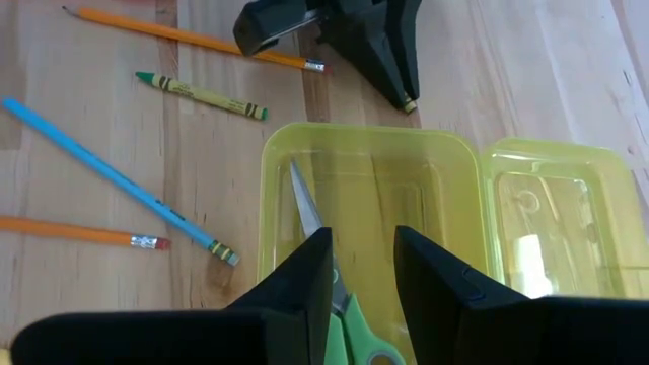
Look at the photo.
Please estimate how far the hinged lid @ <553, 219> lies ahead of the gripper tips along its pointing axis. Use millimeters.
roughly 137 mm

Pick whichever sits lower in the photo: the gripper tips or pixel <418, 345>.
pixel <418, 345>

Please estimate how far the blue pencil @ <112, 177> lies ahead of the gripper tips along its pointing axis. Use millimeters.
roughly 101 mm

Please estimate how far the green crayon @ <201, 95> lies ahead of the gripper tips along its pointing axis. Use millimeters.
roughly 142 mm

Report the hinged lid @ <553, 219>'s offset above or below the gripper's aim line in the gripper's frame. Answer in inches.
down: 2.4 in

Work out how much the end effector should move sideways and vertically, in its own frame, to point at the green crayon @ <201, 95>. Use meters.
left: 0.101 m, up: 0.033 m

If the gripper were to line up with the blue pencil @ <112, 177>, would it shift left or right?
left

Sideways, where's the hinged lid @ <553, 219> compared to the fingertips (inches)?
right: 6.5 in

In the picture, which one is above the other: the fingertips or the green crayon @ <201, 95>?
the green crayon @ <201, 95>

